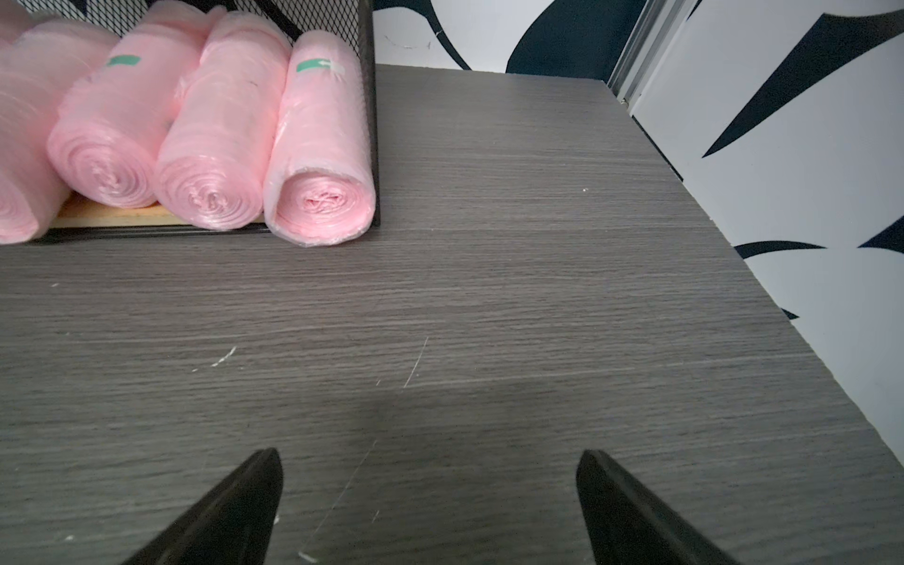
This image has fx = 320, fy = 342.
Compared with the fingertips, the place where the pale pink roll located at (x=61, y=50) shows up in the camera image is higher.
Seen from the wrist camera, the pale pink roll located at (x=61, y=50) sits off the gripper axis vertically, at 0.119 meters up.
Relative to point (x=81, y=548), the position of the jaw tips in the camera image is higher.
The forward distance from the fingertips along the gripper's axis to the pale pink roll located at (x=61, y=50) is 0.149 meters.
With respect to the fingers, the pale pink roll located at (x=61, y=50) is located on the left.
